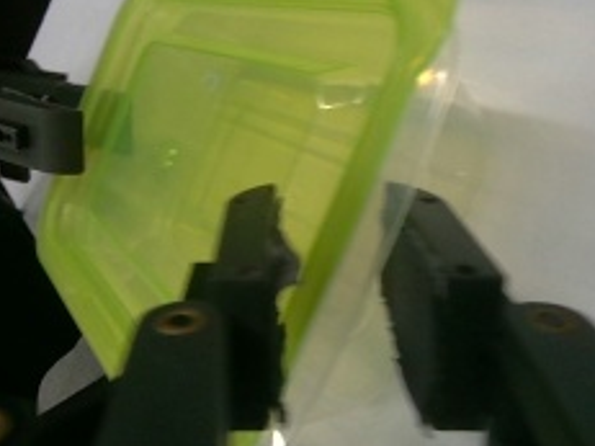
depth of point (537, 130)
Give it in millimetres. 129 mm
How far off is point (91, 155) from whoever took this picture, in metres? 0.203 m
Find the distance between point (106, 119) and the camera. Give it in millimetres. 201 mm
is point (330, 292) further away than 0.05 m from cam yes
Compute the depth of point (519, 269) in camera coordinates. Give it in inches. 4.9 in
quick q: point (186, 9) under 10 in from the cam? yes
